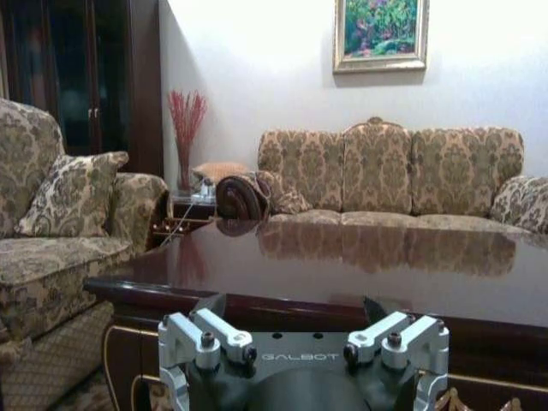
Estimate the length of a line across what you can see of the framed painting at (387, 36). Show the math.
Actual span ~ 78.4 cm
Opposite edges: (335, 36), (426, 36)
Span in pixels = 426 - 335 = 91 px
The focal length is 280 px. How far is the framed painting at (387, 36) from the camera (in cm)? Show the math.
Distance from the camera = focal length * actual span / span in pixels = 280 * 78.4 / 91 = 241.2 cm
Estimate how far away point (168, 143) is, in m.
3.097
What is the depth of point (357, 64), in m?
2.545
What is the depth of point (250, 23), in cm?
276.4
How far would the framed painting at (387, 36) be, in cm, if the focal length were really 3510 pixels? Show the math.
Distance from the camera = focal length * actual span / span in pixels = 3510 * 78.4 / 91 = 3024.0 cm
